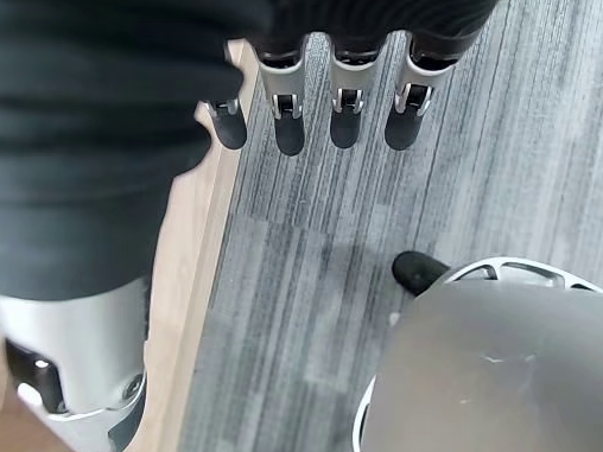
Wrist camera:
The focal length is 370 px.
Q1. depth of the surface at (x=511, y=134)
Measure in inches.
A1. 23.4

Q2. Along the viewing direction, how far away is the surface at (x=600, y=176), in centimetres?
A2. 56.6

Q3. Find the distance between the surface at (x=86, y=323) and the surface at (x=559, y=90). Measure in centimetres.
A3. 70.4

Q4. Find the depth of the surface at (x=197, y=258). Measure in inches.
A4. 24.0

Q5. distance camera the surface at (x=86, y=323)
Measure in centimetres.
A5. 6.8

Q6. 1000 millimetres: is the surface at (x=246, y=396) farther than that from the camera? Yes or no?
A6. no

